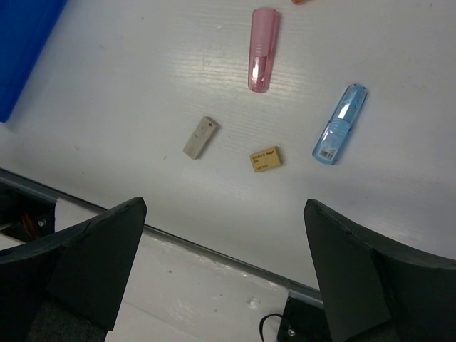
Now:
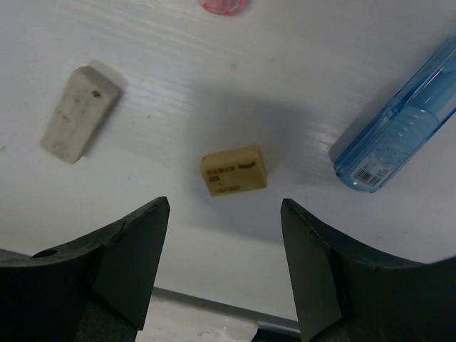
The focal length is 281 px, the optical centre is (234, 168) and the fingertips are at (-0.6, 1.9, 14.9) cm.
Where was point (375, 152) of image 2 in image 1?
[326, 140]
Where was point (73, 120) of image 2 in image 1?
[199, 137]
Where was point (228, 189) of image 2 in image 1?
[262, 167]
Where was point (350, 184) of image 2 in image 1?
[319, 159]
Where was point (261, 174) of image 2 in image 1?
[277, 157]
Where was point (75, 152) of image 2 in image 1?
[197, 152]
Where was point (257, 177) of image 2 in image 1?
[276, 158]
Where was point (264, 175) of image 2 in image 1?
[279, 158]
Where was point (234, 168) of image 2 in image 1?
[264, 154]
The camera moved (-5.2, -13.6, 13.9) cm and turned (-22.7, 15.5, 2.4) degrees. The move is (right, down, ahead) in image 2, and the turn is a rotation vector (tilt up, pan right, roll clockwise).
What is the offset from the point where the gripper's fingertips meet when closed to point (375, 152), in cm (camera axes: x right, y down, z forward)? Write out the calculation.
Same point in image 1: (326, 140)
Lens distortion: small
Corrected for the turn = (326, 140) rotated by (22.7, -15.5, -2.4) degrees = (249, 18)
Parallax in y = 18 − 152 = -134 px
Pixels from centre = 18 − 168 = -150 px
Depth = (focal length × move down − pixels from centre × move ahead) ÷ parallax = (281 × (-13.6) − (-150) × 13.9) ÷ (-134) = (-3821.6 − (-2085)) ÷ (-134) = -1736.6 ÷ (-134) = 13.0 cm
Right of the camera = (x − centre x) × depth ÷ focal length = (375 − 234) × 13.0 ÷ 281 = 6.5 cm
Down from the camera = (y − centre y) × depth ÷ focal length = (152 − 168) × 13.0 ÷ 281 = -0.7 cm
From the fingertips = (right, down, depth) − fingertips = (6.5, -0.7, 13.0) − (-0.6, 1.9, 14.9) = (7.1, -2.6, -1.9) cm
Is that point where the fingertips would close? no
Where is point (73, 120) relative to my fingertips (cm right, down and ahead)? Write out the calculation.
Same point in image 1: (199, 137)
Lens distortion: small
Corrected for the turn = (199, 137) rotated by (22.7, -15.5, -2.4) degrees = (100, 7)
Parallax in y = 7 − 120 = -113 px
Pixels from centre = 7 − 168 = -161 px
Depth = (focal length × move down − pixels from centre × move ahead) ÷ parallax = (281 × (-13.6) − (-161) × 13.9) ÷ (-113) = (-3821.6 − (-2237.9)) ÷ (-113) = -1583.7 ÷ (-113) = 14.0 cm
Right of the camera = (x − centre x) × depth ÷ focal length = (73 − 234) × 14.0 ÷ 281 = -8.0 cm
Down from the camera = (y − centre y) × depth ÷ focal length = (120 − 168) × 14.0 ÷ 281 = -2.4 cm
From the fingertips = (right, down, depth) − fingertips = (-8.0, -2.4, 14.0) − (-0.6, 1.9, 14.9) = (-7.4, -4.3, -0.9) cm
Is that point where the fingertips would close? no
